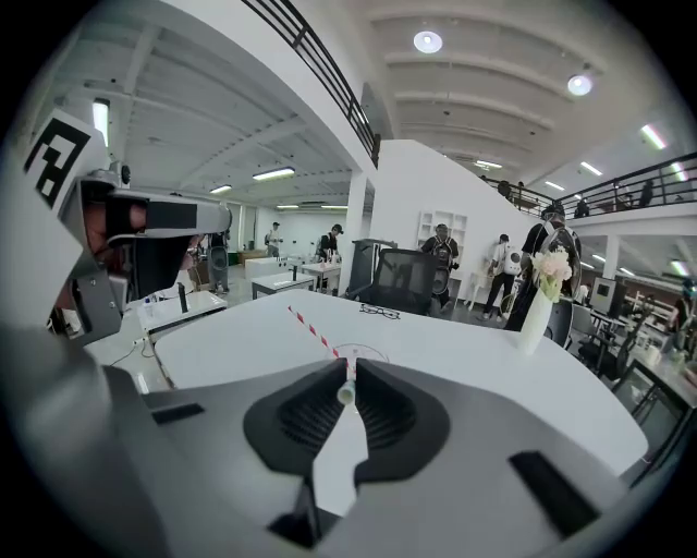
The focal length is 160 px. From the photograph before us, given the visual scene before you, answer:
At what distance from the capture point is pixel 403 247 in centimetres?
372.3

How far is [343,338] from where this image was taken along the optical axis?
420 mm

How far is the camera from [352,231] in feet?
10.576

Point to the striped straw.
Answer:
[315, 331]

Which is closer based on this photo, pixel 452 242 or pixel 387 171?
pixel 452 242

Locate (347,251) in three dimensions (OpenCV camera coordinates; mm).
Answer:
(-75, -532, 3298)

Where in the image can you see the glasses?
(381, 312)

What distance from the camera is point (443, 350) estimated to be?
1.256 ft

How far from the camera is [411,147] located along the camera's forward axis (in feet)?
10.781

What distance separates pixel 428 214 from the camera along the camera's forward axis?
3371 mm

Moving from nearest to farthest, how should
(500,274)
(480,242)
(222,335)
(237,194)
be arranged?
(222,335) < (500,274) < (480,242) < (237,194)

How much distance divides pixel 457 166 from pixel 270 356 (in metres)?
4.675

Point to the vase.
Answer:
[535,305]

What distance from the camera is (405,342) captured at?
1.370 ft

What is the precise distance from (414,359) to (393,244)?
2.800 metres

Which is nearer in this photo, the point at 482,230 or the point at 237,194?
the point at 482,230

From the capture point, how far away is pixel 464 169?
296.6 centimetres

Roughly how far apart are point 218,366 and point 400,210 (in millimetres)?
4060

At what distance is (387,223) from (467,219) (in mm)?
1861

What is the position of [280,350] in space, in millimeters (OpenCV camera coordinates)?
(-163, 167, 342)
